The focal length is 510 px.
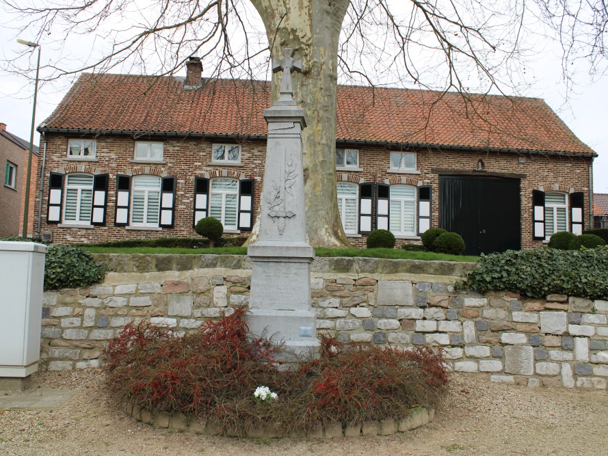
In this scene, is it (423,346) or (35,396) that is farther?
(423,346)

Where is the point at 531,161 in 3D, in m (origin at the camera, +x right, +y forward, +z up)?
(8.86, 19.98, 2.61)

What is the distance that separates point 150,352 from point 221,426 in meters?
1.30

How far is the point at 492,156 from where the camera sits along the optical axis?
1975cm

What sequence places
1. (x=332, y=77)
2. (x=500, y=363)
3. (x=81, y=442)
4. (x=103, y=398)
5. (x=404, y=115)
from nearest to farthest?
(x=81, y=442) → (x=103, y=398) → (x=500, y=363) → (x=332, y=77) → (x=404, y=115)

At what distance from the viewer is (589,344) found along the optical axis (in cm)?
697

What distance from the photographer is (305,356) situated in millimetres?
5271

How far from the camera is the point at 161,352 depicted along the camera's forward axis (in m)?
5.10

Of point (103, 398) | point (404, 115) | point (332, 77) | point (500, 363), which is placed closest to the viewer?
point (103, 398)

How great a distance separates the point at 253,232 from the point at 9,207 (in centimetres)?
2411

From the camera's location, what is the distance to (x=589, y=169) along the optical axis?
66.2 ft

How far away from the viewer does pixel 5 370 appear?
220 inches

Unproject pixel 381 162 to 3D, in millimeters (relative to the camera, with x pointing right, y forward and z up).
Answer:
(2945, 19479, 2505)

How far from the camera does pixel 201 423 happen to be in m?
4.43

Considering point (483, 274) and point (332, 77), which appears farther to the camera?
point (332, 77)

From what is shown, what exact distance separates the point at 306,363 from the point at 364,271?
2391mm

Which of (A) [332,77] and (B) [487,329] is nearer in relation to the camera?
(B) [487,329]

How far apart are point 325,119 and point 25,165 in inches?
1054

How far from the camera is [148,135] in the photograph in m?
18.0

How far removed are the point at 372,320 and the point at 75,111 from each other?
16.1m

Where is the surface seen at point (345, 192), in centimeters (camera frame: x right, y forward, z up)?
(159, 1949, 136)

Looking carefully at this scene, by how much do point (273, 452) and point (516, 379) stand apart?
13.5 ft

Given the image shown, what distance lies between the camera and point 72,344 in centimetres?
680
